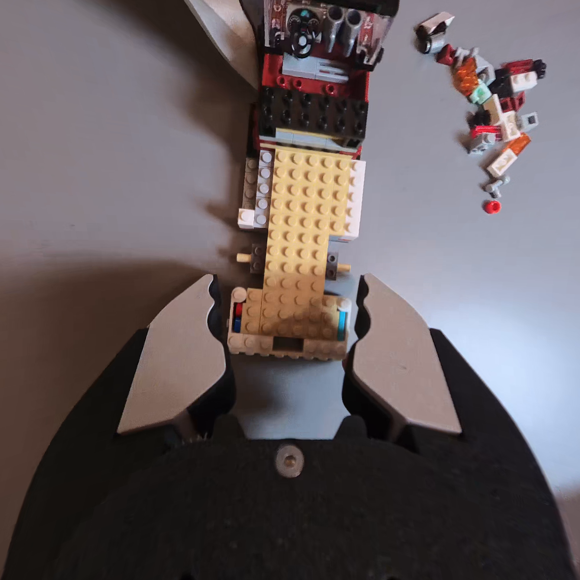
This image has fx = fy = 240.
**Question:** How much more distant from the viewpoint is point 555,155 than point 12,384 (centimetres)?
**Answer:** Around 2 cm deeper.

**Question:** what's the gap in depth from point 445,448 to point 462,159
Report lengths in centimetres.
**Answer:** Around 10 cm, I think.

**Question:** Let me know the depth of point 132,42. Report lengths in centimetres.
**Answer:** 14 cm.

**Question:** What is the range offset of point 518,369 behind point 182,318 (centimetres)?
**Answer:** About 7 cm.

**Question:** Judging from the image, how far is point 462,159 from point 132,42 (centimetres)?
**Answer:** Looks like 21 cm.

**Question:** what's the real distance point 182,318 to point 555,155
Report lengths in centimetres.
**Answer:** 24 cm

